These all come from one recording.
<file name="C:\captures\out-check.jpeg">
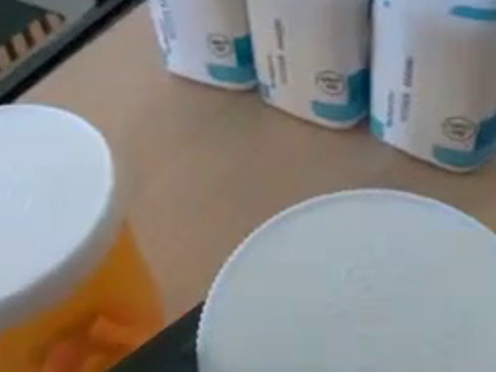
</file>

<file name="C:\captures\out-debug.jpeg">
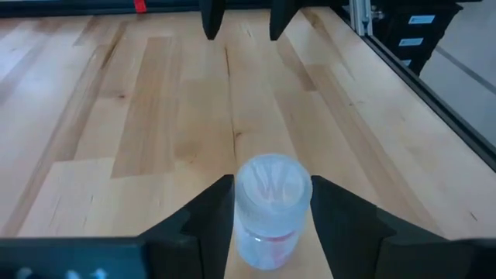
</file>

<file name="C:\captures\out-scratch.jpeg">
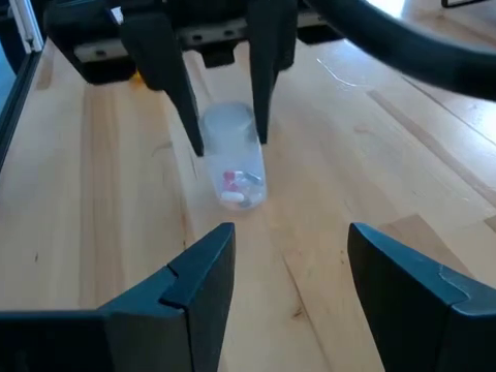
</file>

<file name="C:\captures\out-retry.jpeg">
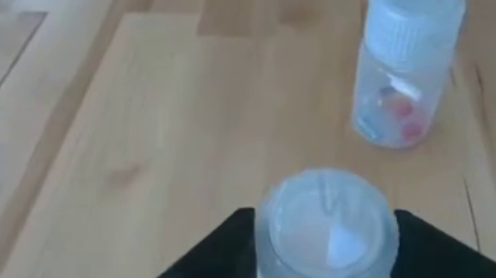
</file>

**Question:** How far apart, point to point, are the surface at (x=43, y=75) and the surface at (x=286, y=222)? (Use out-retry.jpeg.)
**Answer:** 0.216 metres

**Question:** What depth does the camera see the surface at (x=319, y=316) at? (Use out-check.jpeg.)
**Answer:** 0.078 metres

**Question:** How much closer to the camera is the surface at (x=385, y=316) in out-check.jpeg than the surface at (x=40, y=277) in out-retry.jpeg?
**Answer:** 0.106 metres

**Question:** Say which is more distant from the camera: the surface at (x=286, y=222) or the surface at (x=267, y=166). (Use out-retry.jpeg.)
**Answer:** the surface at (x=267, y=166)

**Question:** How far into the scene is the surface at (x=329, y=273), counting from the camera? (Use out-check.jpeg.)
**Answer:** 0.081 metres

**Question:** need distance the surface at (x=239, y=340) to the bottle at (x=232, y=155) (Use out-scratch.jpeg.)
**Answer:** 0.098 metres

